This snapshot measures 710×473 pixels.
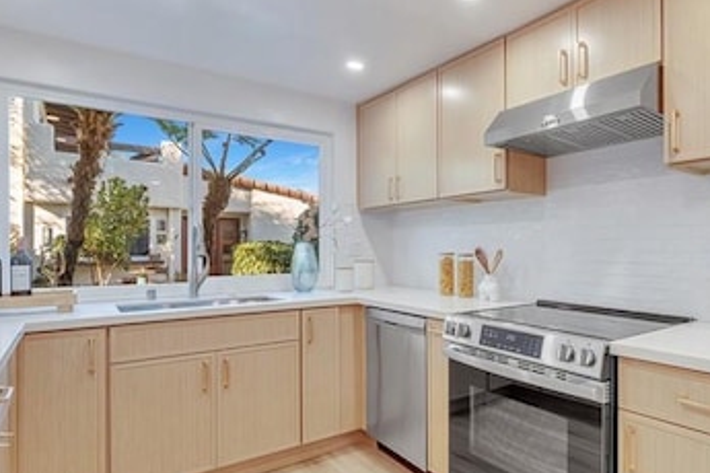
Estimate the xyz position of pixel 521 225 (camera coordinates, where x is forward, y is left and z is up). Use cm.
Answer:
(265, -96, 6)

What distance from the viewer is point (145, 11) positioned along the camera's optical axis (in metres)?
2.48

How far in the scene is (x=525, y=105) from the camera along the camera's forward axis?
2113 millimetres

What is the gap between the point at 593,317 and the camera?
6.41 ft

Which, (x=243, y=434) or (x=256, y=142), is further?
(x=256, y=142)

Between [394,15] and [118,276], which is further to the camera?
[118,276]

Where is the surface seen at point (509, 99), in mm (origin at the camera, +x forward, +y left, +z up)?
(2299, -766, 660)

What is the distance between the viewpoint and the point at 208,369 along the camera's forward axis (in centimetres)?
261

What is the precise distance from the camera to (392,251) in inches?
149

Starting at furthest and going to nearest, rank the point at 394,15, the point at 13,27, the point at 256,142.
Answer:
the point at 256,142
the point at 13,27
the point at 394,15

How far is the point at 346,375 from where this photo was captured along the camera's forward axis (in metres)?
2.94

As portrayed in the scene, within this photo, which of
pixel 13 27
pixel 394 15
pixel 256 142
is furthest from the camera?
pixel 256 142

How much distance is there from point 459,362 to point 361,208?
71.1 inches

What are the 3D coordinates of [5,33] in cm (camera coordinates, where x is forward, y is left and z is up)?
(281, 159, 96)

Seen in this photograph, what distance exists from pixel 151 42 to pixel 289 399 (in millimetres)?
1991

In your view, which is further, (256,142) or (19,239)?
(256,142)

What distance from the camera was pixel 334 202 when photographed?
3.66m

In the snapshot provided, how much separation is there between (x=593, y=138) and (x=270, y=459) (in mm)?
2353

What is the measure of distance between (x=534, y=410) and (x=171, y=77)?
8.86 ft

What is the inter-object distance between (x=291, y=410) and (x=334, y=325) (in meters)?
0.50

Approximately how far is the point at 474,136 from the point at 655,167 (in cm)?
93

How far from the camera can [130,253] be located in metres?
3.13

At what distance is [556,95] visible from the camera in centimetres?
197
